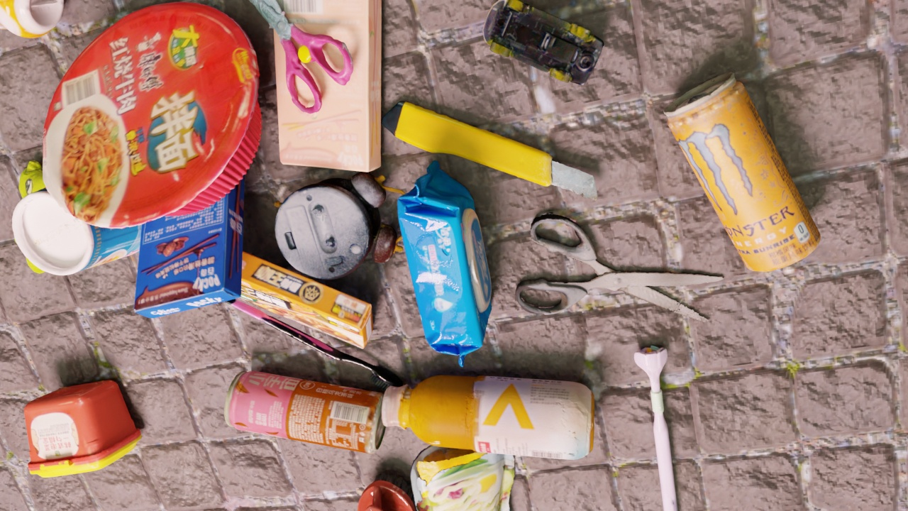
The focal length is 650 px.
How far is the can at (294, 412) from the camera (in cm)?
62.7
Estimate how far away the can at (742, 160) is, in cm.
49.4
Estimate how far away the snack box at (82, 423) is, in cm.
66.8
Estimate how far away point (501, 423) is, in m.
0.556
